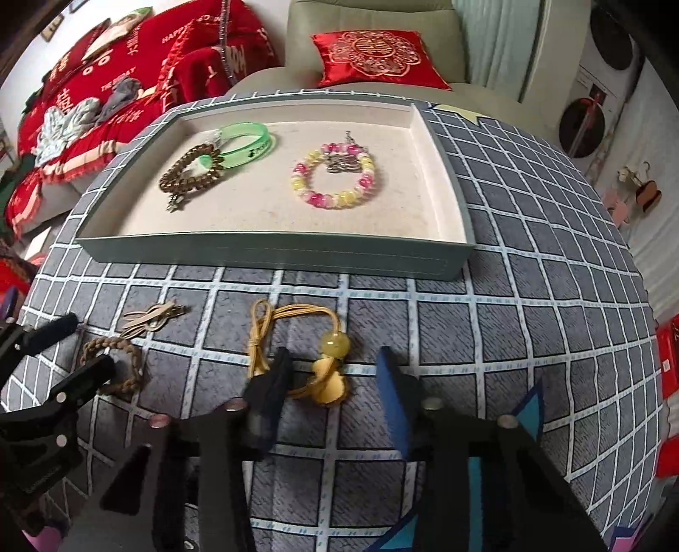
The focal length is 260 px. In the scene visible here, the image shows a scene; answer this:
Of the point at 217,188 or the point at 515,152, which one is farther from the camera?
the point at 515,152

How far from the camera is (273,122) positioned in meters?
0.252

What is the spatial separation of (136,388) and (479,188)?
306 mm

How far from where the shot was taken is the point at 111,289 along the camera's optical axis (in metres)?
0.149

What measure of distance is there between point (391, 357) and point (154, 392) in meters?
0.132

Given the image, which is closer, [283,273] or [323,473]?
[323,473]

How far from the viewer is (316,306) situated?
0.140m

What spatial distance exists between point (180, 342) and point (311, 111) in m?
0.262

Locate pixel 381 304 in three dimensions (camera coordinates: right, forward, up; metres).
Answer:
(0.027, 0.143, -0.008)

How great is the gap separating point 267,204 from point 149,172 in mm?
169

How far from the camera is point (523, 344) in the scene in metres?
0.128

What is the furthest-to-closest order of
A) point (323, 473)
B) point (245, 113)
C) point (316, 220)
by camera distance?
point (245, 113) > point (316, 220) > point (323, 473)

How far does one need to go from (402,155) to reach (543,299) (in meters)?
0.175

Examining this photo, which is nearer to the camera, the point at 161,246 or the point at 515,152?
the point at 161,246

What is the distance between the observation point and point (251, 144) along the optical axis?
0.648 ft

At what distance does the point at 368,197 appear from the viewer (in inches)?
7.18

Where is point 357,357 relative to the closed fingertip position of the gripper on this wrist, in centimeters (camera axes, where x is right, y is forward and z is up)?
(1.2, -0.1, 0.2)

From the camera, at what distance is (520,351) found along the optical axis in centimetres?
12.5

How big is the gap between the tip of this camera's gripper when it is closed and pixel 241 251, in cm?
7.8

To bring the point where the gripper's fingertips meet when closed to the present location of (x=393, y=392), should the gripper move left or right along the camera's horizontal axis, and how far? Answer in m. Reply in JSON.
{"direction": "right", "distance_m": 0.021}

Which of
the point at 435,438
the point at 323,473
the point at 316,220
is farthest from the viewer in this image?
the point at 316,220

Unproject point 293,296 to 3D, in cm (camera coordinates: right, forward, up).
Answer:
(-2.2, 14.6, -0.4)

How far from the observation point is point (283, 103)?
234mm

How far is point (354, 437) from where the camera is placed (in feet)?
0.359

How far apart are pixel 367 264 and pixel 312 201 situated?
0.217 feet

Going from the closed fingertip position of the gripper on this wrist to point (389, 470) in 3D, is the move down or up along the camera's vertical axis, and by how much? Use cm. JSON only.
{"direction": "down", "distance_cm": 4.9}

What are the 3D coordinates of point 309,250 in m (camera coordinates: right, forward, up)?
(-0.012, 0.134, 0.020)
